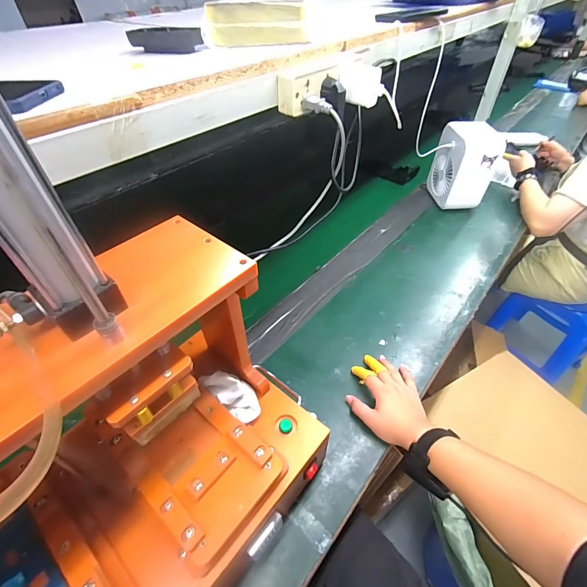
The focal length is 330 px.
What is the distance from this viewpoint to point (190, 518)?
0.328 metres

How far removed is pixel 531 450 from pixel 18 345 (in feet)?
3.434

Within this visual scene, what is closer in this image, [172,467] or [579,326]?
[172,467]

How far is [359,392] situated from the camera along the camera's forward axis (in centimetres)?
58.0

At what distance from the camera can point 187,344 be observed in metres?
0.515

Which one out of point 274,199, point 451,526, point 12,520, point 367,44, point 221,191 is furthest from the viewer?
point 274,199

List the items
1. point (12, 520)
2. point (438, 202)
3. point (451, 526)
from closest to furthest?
1. point (12, 520)
2. point (451, 526)
3. point (438, 202)

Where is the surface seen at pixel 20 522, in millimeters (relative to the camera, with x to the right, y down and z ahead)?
(-273, 229, 329)

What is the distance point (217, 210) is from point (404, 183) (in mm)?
779

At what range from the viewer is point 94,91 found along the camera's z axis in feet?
1.191

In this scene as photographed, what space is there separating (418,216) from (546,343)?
1039mm

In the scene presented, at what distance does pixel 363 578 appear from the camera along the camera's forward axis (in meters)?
0.451

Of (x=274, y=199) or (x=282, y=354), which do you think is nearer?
(x=282, y=354)

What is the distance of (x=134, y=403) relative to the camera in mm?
257

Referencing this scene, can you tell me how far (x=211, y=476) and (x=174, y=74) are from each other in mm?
500

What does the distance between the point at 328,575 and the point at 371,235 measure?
2.410 feet

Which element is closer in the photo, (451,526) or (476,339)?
(451,526)

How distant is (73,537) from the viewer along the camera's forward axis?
32.7 centimetres

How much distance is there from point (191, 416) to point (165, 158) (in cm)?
110.6

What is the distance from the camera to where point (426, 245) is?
87.5cm

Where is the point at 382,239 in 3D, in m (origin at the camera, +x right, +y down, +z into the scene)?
(0.242, -0.145, 0.893)

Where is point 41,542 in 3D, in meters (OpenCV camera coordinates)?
(-0.245, 0.242, 0.321)

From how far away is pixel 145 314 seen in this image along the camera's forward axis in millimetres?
258
